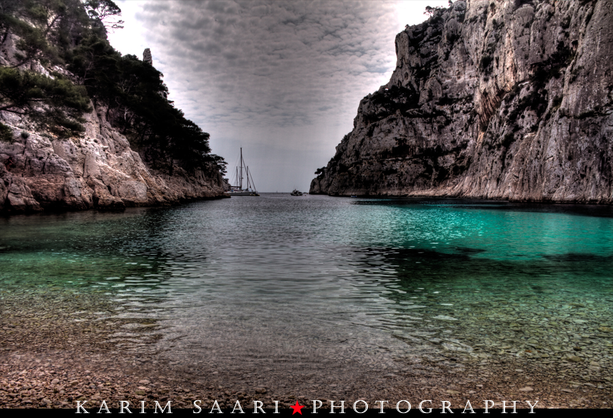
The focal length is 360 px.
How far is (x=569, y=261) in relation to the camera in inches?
532

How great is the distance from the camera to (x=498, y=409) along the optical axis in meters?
3.76

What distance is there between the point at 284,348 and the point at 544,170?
6658 cm

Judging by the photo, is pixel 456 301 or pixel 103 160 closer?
pixel 456 301

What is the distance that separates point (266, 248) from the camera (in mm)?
16547

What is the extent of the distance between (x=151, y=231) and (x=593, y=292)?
2117cm

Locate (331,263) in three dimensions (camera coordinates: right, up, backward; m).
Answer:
(0.90, -1.98, -13.09)

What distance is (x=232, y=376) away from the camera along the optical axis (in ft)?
14.5

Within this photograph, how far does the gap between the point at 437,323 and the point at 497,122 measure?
85.4 m

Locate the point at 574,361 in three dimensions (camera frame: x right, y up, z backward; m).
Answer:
(3.63, -2.08, -4.92)

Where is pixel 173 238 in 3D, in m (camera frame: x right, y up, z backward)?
(-7.13, -1.60, -19.48)

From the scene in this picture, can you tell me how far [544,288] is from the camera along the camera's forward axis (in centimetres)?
944

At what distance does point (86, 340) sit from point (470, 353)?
577 cm

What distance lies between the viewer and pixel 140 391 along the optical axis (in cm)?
405

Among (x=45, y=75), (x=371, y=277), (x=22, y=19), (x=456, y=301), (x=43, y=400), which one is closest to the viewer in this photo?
(x=43, y=400)

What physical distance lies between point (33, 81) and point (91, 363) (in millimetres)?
28429

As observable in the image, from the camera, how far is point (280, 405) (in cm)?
380

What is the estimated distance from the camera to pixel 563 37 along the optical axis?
62094mm

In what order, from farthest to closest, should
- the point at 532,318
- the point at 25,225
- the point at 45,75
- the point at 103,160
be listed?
the point at 103,160 → the point at 45,75 → the point at 25,225 → the point at 532,318

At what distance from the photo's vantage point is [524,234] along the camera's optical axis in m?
21.4

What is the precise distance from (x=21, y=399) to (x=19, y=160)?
38.5 metres

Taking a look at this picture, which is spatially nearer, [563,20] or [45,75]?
[45,75]

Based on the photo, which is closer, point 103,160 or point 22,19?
point 22,19
